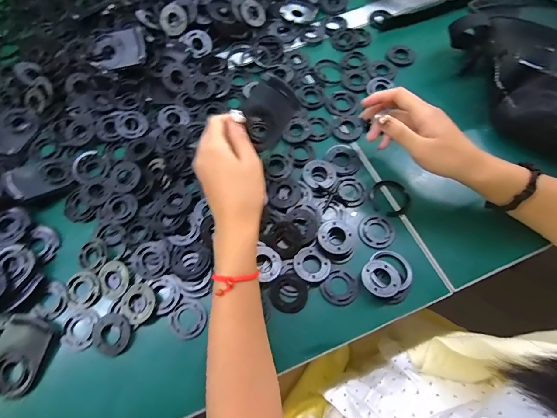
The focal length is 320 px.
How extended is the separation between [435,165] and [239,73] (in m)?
0.336

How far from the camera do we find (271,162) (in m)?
0.447

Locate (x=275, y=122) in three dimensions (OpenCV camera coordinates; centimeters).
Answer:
(-0.5, -10.0, 36.9)

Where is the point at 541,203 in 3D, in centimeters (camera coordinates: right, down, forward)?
(28.3, -0.5, 36.7)

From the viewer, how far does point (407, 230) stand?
420 millimetres

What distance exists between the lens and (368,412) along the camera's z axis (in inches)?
16.00

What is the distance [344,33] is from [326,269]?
0.421 meters

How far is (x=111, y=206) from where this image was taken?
0.406 metres

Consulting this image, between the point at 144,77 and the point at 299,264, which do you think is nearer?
the point at 299,264

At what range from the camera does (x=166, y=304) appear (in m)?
0.365

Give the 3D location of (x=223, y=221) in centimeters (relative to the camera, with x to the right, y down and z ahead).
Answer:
(-5.4, 1.2, 30.3)

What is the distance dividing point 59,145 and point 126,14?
0.249 m

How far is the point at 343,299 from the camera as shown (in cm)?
38.4

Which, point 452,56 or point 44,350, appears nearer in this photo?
point 44,350

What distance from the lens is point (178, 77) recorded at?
1.593ft

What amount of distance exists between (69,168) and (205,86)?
0.231 meters

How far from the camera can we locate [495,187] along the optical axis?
1.216 feet

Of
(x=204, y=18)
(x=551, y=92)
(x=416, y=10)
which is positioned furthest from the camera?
(x=416, y=10)

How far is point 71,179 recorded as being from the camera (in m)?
0.421

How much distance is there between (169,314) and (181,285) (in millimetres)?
35

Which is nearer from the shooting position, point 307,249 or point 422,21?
point 307,249

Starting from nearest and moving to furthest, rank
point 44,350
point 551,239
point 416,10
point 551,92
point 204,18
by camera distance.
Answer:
point 44,350, point 551,239, point 551,92, point 204,18, point 416,10

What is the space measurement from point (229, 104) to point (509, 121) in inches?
15.69
